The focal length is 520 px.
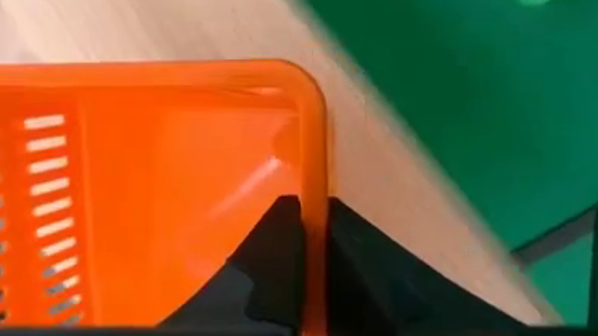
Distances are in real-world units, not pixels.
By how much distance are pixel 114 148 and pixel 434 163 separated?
207 mm

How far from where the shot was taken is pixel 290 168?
139 mm

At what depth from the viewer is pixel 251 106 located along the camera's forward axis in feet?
0.457

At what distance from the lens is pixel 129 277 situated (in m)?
0.166

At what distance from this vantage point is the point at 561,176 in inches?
10.96

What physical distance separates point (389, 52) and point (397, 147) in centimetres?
16.0

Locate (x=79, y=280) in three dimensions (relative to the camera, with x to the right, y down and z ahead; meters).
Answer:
(-0.071, 0.036, 0.165)

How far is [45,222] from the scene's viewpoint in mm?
154

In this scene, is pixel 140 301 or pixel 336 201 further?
pixel 140 301

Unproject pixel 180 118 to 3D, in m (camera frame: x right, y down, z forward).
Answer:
(-0.034, -0.014, 0.147)

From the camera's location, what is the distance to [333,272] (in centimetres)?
9.0

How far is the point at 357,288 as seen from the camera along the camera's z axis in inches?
3.02

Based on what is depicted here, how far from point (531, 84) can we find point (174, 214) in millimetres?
207

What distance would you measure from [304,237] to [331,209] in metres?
0.012

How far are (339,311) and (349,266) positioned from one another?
0.012 metres

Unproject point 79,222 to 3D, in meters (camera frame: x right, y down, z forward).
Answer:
(-0.070, 0.017, 0.162)

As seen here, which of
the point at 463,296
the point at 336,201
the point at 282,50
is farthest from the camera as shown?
the point at 282,50

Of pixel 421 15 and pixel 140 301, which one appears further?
pixel 421 15

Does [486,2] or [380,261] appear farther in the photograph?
[486,2]

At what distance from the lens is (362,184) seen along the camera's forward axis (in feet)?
0.557

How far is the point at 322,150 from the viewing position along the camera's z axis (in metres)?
0.088

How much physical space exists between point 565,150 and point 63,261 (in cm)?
24.3

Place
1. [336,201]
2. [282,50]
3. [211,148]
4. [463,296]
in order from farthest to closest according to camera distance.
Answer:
[282,50]
[211,148]
[336,201]
[463,296]
